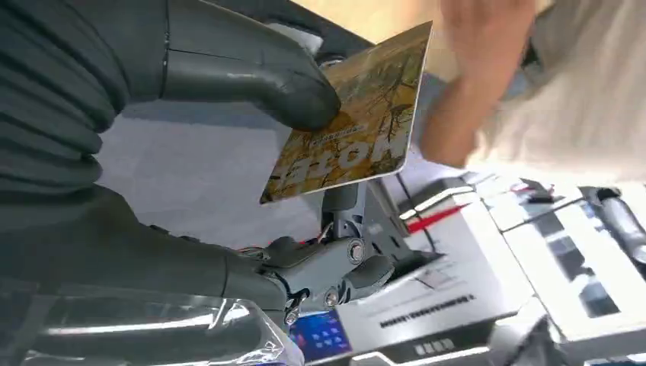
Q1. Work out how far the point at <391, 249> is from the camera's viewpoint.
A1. 1.074 meters

